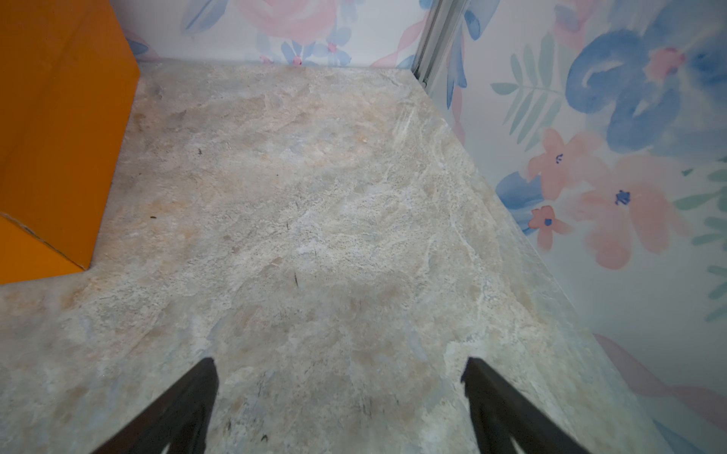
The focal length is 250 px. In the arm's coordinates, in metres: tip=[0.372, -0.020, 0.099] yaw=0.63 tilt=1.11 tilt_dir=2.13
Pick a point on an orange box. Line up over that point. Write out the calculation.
Orange box: at (59, 138)
Spot straight below the gripper: (328, 397)
Error right in the picture ≈ -0.190 m
Error up in the picture ≈ 0.126 m
Picture right, in the arm's axes = (cos(yaw), sin(yaw)) = (cos(0.63), sin(0.63)) = (0.808, 0.589)
Picture up, in the arm's axes = (-sin(yaw), cos(yaw)) = (-0.589, 0.808)
Move = error right · picture right + error up · picture up = -0.190 · (0.808, 0.589) + 0.126 · (-0.589, 0.808) = (-0.228, -0.010) m
Target = tip + move = (0.372, -0.020) + (-0.228, -0.010) = (0.144, -0.030) m
Distance to move = √((-0.228)² + (-0.010)²) = 0.228 m
Lined up to begin with (within 0.02 m)? 0.228 ≥ 0.02, so no
